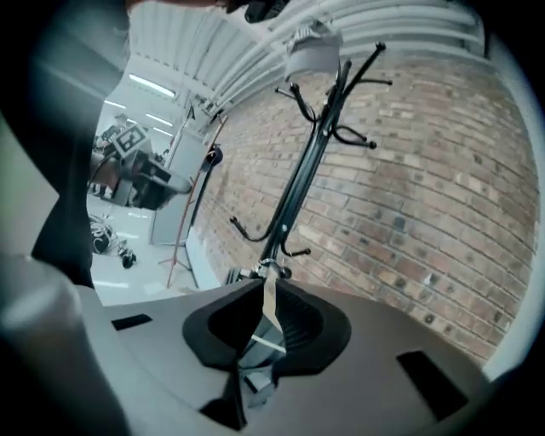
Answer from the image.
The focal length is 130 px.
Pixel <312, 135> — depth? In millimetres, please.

286

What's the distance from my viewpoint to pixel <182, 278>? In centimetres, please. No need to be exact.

119

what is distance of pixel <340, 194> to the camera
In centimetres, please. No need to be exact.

49

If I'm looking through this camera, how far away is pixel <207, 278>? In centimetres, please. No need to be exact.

109

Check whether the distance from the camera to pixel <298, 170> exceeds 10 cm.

yes

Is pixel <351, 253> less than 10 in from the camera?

no

